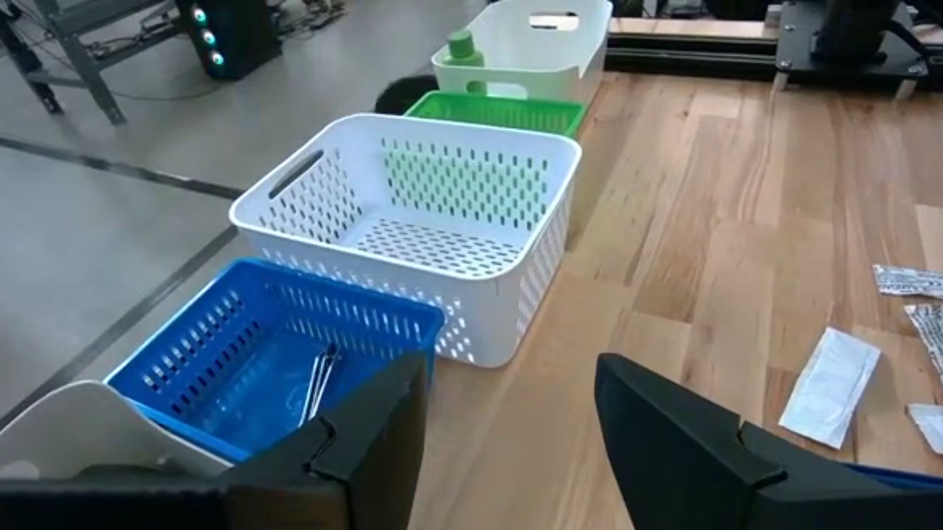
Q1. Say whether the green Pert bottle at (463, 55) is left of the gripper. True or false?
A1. True.

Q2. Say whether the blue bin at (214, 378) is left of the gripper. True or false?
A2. True.

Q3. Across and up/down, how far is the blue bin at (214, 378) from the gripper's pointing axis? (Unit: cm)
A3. left: 16.9 / down: 10.4

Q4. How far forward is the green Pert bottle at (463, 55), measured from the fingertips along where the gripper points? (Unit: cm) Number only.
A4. 42.3

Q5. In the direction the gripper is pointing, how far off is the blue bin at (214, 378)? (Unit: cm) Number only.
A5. 18.8

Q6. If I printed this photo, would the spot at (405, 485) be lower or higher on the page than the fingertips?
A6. Lower.

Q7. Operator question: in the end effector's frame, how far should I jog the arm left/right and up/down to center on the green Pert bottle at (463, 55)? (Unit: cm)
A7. left: 1.7 / up: 9.8

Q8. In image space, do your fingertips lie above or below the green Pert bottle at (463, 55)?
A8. Below.

